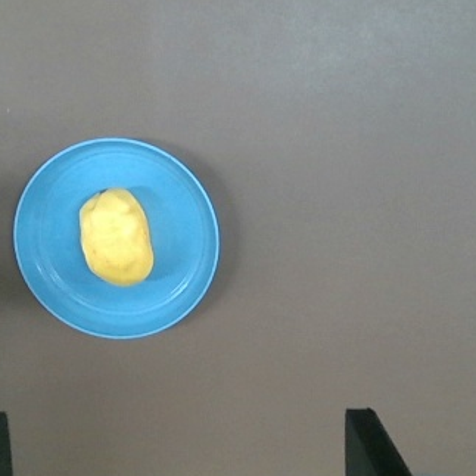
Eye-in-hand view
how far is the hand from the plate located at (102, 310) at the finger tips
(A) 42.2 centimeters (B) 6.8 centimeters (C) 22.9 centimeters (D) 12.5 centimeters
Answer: (A) 42.2 centimeters
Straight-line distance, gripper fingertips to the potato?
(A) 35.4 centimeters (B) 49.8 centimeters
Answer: (A) 35.4 centimeters
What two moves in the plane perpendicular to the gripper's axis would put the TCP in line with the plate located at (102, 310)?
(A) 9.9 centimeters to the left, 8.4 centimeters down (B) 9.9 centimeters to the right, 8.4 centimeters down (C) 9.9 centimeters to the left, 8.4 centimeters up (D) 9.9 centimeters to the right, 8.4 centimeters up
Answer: (A) 9.9 centimeters to the left, 8.4 centimeters down
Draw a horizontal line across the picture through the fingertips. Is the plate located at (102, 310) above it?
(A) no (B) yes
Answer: (B) yes
